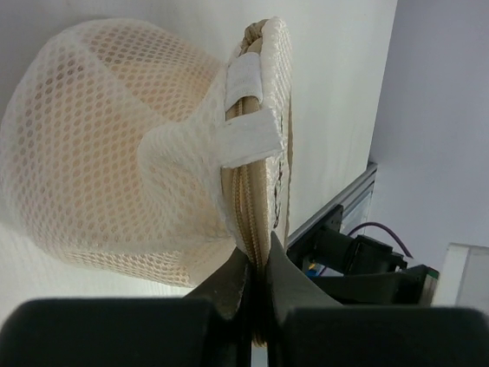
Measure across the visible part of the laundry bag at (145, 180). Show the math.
Physical size ~ 15.4 cm
Endpoints: (145, 22), (145, 278)
Size in the image = 278 - 22 = 256 px
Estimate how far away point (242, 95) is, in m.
0.109
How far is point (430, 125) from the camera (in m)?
0.695
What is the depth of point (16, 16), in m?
0.164
